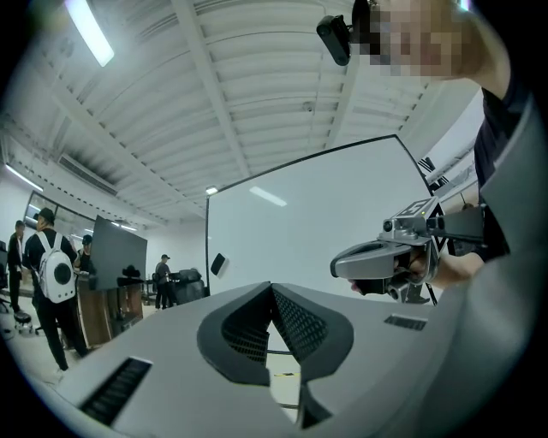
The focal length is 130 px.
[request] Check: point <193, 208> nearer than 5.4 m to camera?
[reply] yes
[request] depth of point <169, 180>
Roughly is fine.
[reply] 2.2 m
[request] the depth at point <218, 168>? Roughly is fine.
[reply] 2.3 m
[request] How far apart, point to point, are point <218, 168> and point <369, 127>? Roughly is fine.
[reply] 2.9 m
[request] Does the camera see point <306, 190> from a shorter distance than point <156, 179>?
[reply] yes
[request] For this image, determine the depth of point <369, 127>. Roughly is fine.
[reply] 1.7 m
